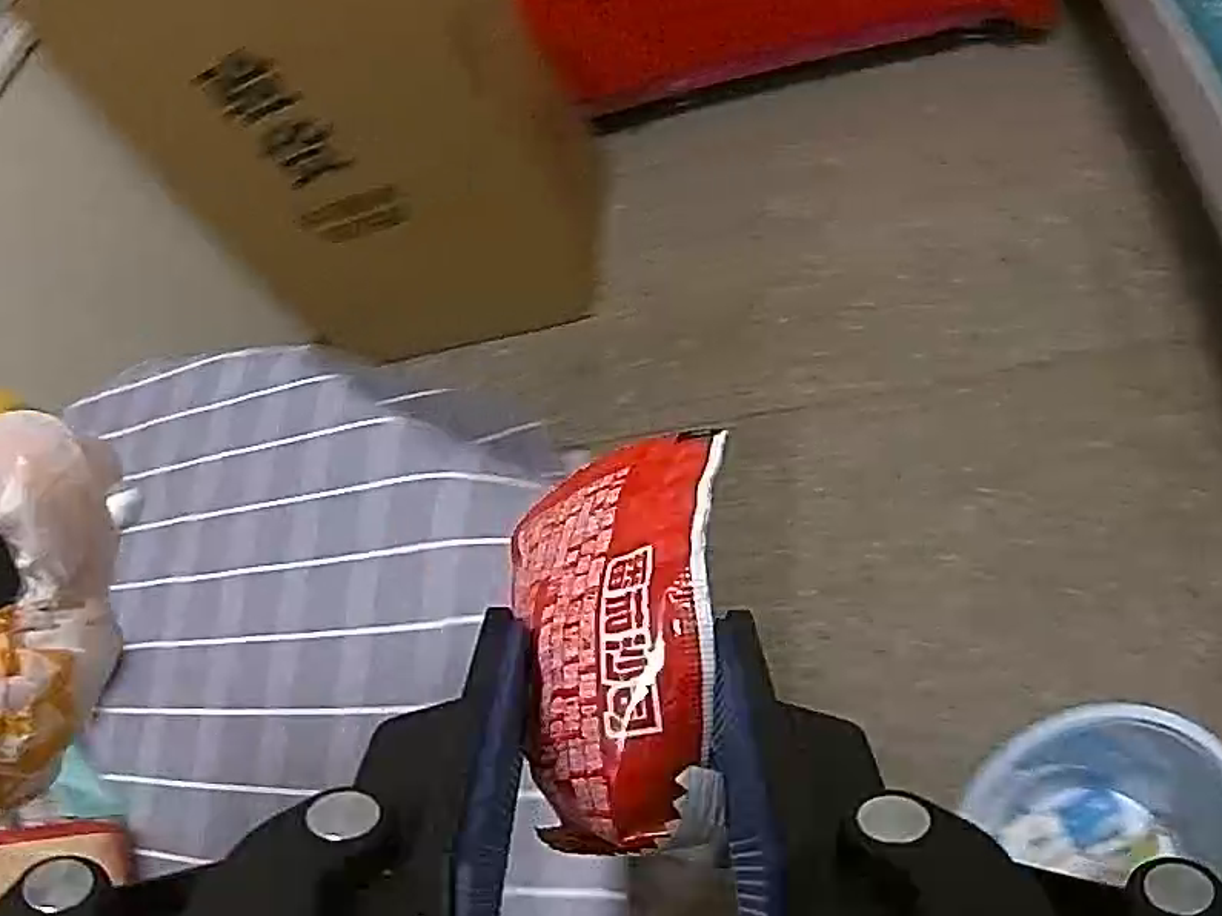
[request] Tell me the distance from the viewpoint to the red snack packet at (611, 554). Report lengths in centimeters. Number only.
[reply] 11.8
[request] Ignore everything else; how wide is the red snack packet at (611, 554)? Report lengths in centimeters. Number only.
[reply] 2.2
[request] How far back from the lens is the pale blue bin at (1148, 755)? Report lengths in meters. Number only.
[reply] 0.657
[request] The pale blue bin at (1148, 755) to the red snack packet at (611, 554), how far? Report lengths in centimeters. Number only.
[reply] 74.2
